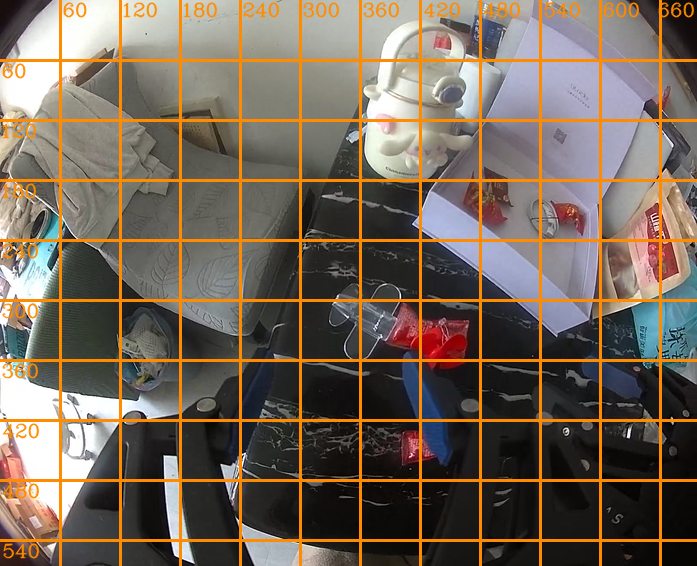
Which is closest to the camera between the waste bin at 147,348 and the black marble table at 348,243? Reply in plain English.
Pretty sure it's the black marble table.
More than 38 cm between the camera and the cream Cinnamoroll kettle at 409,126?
Nope
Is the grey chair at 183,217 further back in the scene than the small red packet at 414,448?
Yep
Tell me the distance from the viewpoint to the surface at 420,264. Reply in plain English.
Estimated at 26.3 cm.
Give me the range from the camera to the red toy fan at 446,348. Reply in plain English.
I'd estimate 19.8 cm.
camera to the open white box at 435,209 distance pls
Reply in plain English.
Estimated at 24.1 cm.
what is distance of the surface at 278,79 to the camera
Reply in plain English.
50.9 cm or so.
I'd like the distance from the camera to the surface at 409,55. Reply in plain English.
It's 17.4 cm away.
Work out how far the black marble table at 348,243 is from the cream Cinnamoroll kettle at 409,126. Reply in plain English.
About 13.3 cm.
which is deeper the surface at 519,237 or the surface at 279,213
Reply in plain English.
The surface at 279,213 is farther.
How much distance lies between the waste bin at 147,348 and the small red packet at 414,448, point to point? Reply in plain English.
Roughly 75.3 cm in a straight line.
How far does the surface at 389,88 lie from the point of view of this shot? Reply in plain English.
Roughly 19.8 cm from the viewpoint.
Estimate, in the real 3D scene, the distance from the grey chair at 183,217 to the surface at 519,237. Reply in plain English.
Just about 71.3 cm.
